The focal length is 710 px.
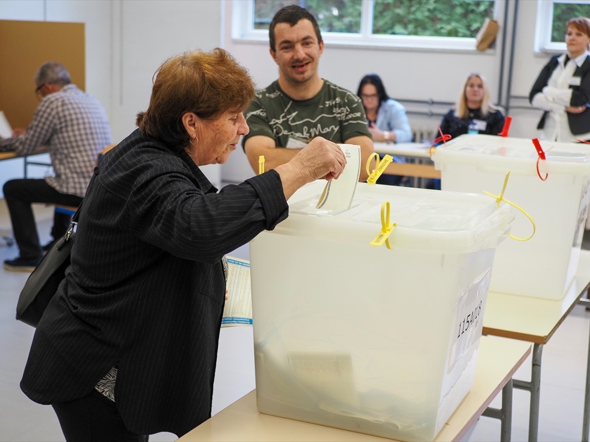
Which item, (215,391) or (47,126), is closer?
(215,391)

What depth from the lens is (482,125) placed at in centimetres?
514

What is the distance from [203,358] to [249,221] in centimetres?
32

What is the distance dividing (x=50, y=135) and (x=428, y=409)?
367cm

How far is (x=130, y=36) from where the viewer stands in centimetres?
536

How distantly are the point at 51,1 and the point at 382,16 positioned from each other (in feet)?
9.49

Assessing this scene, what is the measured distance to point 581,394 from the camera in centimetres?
288

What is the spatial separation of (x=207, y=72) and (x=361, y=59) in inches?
214

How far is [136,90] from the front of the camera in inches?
213

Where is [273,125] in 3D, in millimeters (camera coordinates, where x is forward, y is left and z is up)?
(2335, 71, 314)

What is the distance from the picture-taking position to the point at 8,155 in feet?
13.9

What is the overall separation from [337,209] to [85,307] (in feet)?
1.47

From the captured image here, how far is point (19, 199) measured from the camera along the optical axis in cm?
428

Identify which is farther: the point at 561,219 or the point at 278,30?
the point at 278,30

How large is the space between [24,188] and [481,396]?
142 inches

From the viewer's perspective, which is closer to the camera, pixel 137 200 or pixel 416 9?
pixel 137 200

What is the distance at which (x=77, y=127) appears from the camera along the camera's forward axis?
4.20m

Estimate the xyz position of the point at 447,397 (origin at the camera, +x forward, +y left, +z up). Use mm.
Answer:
(1110, -239, -277)

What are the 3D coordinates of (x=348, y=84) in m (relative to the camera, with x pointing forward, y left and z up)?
(6.42, -0.48, 1.24)

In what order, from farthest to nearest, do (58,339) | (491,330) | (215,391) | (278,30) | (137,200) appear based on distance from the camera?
1. (215,391)
2. (278,30)
3. (491,330)
4. (58,339)
5. (137,200)

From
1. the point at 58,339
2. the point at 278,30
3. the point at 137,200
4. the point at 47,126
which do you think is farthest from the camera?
the point at 47,126

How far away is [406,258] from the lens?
996 millimetres

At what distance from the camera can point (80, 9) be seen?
5.11 m
